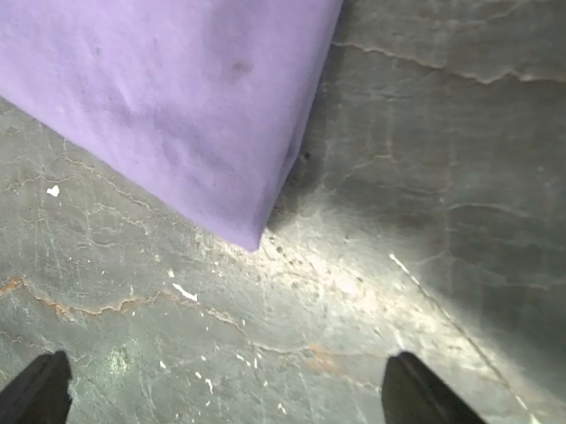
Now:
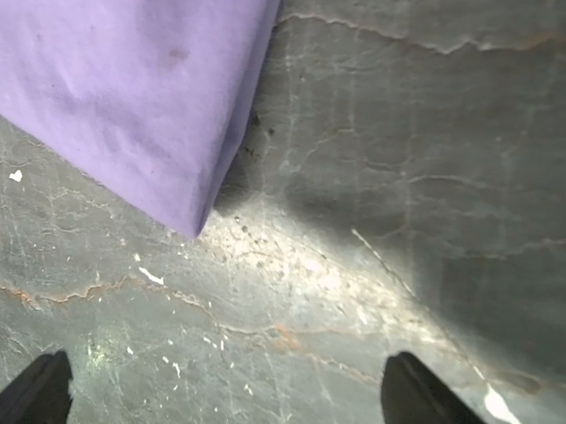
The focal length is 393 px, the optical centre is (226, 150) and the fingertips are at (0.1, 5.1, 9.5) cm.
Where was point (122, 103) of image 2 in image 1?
[181, 116]
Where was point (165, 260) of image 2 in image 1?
[199, 277]
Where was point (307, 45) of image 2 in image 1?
[344, 72]
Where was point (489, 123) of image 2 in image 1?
[531, 152]
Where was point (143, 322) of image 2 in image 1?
[176, 337]
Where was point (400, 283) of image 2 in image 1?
[438, 309]
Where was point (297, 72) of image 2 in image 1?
[333, 98]
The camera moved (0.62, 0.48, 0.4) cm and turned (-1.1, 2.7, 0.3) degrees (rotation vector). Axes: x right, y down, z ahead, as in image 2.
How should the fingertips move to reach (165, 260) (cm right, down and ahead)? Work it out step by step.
In image 1: (199, 277)
Lens distortion: small
Without the rotation = (199, 277) rotated by (1.1, -2.7, -0.3) degrees = (181, 269)
Disparity in x = 181 - 165 = 16 px
Pixels from centre = 181 - 226 = -45 px
Depth = (focal length * move right - pixels from centre * move ahead) / disparity = (393 * 0.62 - (-45) * 0.4) / 16 = (243.66 - (-18)) / 16 = 261.66 / 16 = 16.4 cm
Right of the camera ~ -2.5 cm
Down from the camera ~ 4.3 cm
From the fingertips = (right, down, depth) - fingertips = (-2.5, 4.3, 16.4) - (0.1, 5.1, 9.5) = (-2.6, -0.8, 6.9) cm
Would the fingertips close on that exact spot? no
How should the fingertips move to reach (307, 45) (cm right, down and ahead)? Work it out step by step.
In image 1: (344, 72)
Lens distortion: small
Without the rotation = (344, 72) rotated by (1.1, -2.7, -0.3) degrees = (324, 65)
Disparity in y = 65 - 45 = 20 px
Pixels from centre = 65 - 150 = -85 px
Depth = (focal length * move down - pixels from centre * move ahead) / disparity = (393 * 0.48 - (-85) * 0.4) / 20 = (188.64 - (-34)) / 20 = 222.64 / 20 = 11.1 cm
Right of the camera ~ 2.3 cm
Down from the camera ~ -2.8 cm
From the fingertips = (right, down, depth) - fingertips = (2.3, -2.8, 11.1) - (0.1, 5.1, 9.5) = (2.2, -7.9, 1.6) cm
Would the fingertips close on that exact spot? no
